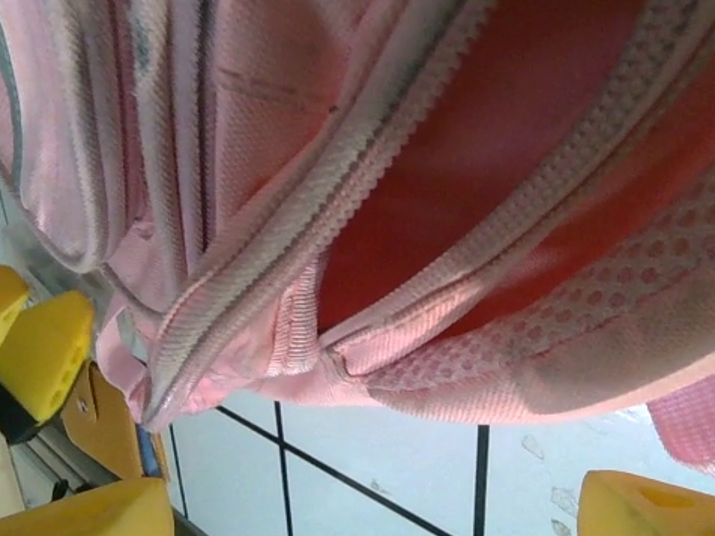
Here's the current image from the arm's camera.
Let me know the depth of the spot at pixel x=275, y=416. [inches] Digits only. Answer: 10.1
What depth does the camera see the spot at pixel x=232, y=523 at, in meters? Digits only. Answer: 0.314
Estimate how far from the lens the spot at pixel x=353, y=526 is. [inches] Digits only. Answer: 9.4
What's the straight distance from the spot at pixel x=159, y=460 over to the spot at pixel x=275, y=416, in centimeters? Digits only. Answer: 13.3
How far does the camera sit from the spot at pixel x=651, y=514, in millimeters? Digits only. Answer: 72
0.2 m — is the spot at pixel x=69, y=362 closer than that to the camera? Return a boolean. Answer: False
